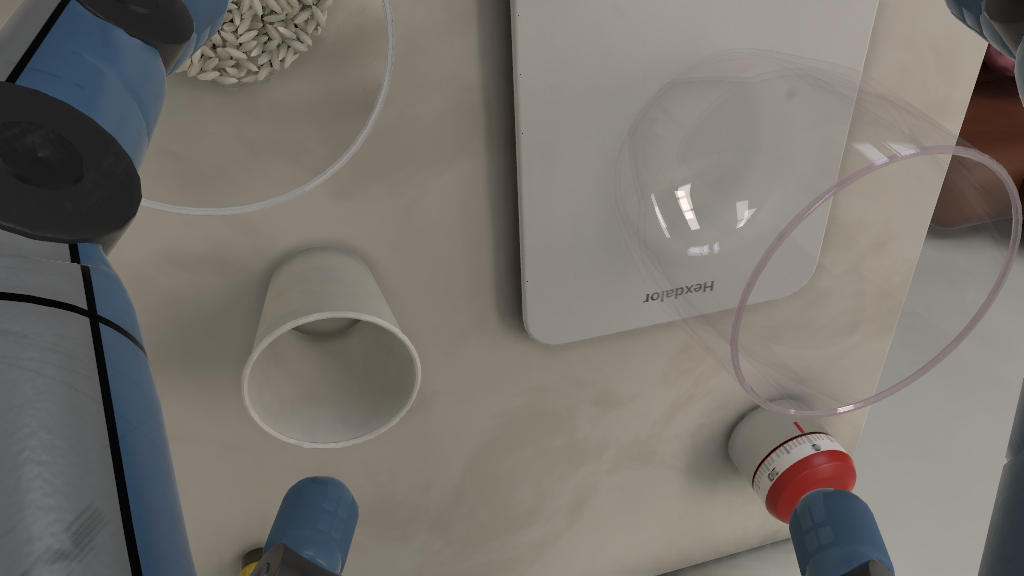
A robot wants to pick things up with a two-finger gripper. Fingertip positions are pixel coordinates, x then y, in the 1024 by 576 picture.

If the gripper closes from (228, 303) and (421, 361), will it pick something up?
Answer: Yes

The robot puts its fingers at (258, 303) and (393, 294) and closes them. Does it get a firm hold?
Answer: No

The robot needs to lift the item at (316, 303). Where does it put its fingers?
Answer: [[219, 353], [430, 326]]

